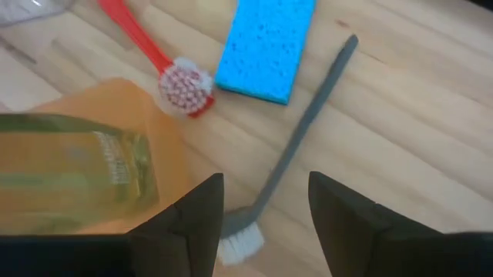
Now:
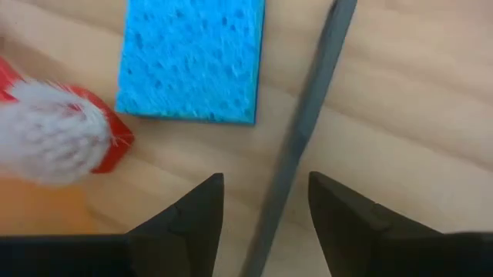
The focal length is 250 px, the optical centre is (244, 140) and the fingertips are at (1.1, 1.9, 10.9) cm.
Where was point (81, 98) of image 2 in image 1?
[203, 70]
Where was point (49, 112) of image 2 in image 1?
[188, 74]
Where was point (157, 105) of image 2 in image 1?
[238, 82]
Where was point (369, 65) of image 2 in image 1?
[355, 85]
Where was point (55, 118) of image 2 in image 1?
[189, 77]
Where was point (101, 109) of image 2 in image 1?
[211, 78]
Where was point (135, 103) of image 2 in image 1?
[226, 80]
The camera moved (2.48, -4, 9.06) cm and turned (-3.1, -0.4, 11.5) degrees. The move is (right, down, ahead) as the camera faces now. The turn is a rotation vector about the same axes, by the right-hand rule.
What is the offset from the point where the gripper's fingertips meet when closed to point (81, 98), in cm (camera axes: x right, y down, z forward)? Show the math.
Same point in image 1: (203, 70)
Lens distortion: small
Corrected for the turn = (203, 70) rotated by (3.1, 0.4, -11.5) degrees = (189, 65)
Parallax in x = 189 - 81 = 108 px
Pixels from centre = 189 - 244 = -55 px
Depth = (focal length * move right - pixels from centre * move ahead) / parallax = (250 * 2.48 - (-55) * 9.06) / 108 = (620 - (-498.3)) / 108 = 1118.3 / 108 = 10.4 cm
Right of the camera = (x - centre x) * depth / focal length = (81 - 244) * 10.4 / 250 = -6.8 cm
Down from the camera = (y - centre y) * depth / focal length = (98 - 140) * 10.4 / 250 = -1.7 cm
From the fingertips = (right, down, depth) - fingertips = (-6.8, -1.7, 10.4) - (1.1, 1.9, 10.9) = (-7.9, -3.6, -0.5) cm
Between the fingers? no
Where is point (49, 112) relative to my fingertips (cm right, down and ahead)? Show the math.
Same point in image 1: (188, 74)
Lens distortion: small
Corrected for the turn = (188, 74) rotated by (3.1, 0.4, -11.5) degrees = (175, 72)
Parallax in x = 175 - 49 = 126 px
Pixels from centre = 175 - 244 = -69 px
Depth = (focal length * move right - pixels from centre * move ahead) / parallax = (250 * 2.48 - (-69) * 9.06) / 126 = (620 - (-625.14)) / 126 = 1245.14 / 126 = 9.9 cm
Right of the camera = (x - centre x) * depth / focal length = (49 - 244) * 9.9 / 250 = -7.7 cm
Down from the camera = (y - centre y) * depth / focal length = (112 - 140) * 9.9 / 250 = -1.1 cm
From the fingertips = (right, down, depth) - fingertips = (-7.7, -1.1, 9.9) - (1.1, 1.9, 10.9) = (-8.8, -3.0, -1.0) cm
Between the fingers? no
